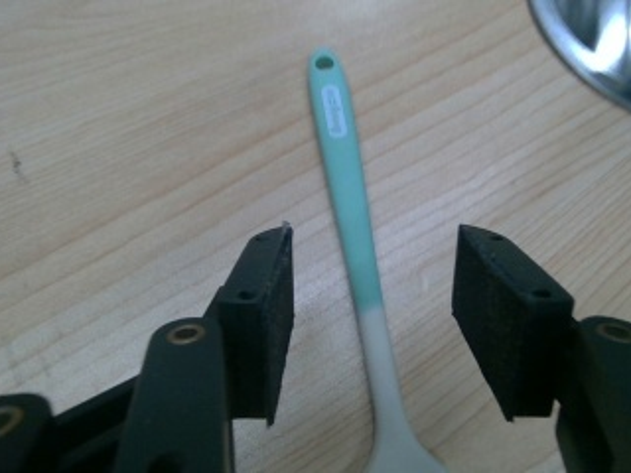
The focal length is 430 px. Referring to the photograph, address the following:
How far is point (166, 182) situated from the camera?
163 mm

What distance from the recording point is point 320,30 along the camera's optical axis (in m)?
0.187

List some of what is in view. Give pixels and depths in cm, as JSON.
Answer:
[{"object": "teal-handled spatula", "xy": [351, 198], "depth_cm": 15.2}, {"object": "wooden table", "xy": [60, 148], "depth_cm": 17.0}]

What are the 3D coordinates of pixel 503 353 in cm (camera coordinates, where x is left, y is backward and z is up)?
(-3.5, -7.7, -2.2)

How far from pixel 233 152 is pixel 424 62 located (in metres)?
0.090

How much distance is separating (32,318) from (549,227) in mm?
184

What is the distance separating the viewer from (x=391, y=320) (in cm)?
14.3

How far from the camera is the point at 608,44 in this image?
0.174 m

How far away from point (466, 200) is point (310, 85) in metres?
0.076

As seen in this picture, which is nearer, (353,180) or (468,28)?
(353,180)

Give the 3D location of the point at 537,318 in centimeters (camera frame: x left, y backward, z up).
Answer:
(-3.6, -6.8, -1.3)

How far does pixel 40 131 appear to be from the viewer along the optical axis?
17.3 centimetres

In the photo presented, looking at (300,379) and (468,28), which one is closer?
(300,379)

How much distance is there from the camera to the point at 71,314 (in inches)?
5.79

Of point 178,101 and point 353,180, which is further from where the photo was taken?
point 178,101

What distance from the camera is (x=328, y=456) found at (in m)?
0.130

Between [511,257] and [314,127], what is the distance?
0.106 m

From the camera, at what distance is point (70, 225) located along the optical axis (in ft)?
0.520
